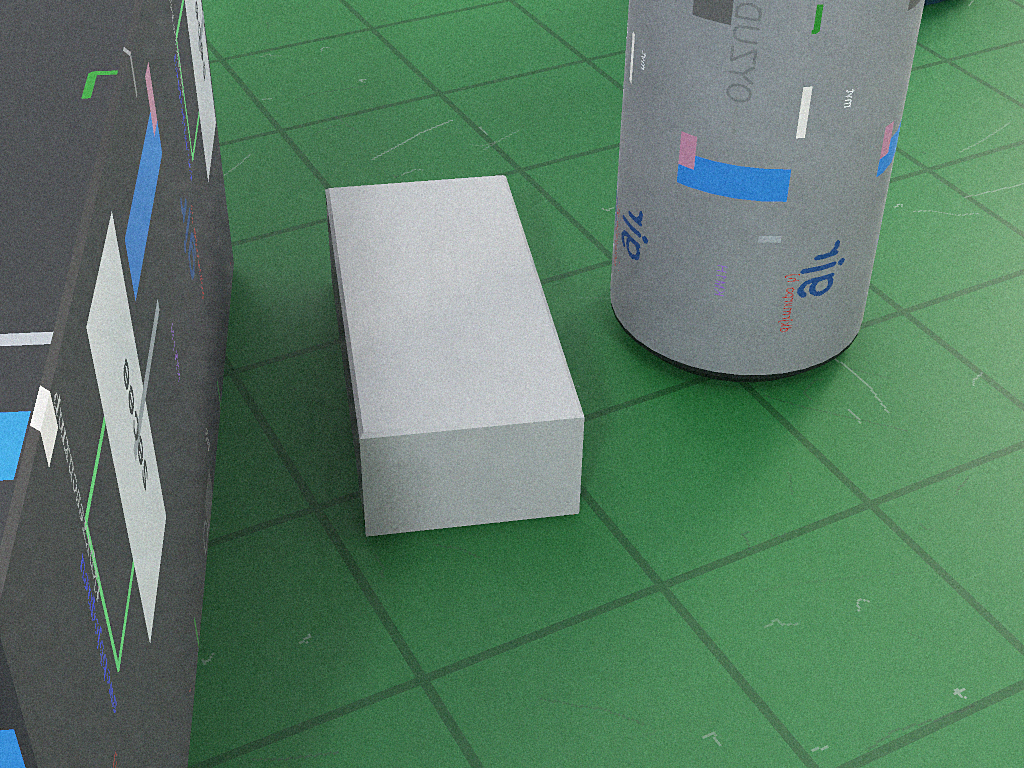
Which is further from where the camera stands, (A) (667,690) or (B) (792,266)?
(B) (792,266)

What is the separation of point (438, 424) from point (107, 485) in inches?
3.43

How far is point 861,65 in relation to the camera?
0.843 ft

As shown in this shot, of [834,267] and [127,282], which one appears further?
[834,267]

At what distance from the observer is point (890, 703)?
0.236 metres

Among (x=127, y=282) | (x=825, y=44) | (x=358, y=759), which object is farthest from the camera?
(x=825, y=44)

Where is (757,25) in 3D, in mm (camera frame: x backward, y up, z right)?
(-250, 60, 41)

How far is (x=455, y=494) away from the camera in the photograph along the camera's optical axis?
26.1 cm

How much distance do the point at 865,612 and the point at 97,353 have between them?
141mm

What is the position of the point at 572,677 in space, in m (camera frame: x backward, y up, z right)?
(-0.240, -0.047, 0.010)

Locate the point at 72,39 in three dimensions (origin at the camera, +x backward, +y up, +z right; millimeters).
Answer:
(-204, 47, -60)

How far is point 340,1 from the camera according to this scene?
44.4 centimetres

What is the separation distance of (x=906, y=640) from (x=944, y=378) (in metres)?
0.075

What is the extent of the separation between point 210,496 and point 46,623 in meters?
0.130

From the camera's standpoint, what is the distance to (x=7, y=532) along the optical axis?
129 millimetres

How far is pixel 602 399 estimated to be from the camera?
0.296 m

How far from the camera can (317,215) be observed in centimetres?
34.9

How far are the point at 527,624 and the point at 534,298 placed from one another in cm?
6.5

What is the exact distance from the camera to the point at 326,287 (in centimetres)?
32.6

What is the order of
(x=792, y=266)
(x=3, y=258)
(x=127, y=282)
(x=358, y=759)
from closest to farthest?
(x=3, y=258)
(x=127, y=282)
(x=358, y=759)
(x=792, y=266)

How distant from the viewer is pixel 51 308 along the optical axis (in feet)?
0.507

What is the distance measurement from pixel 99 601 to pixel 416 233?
0.147m
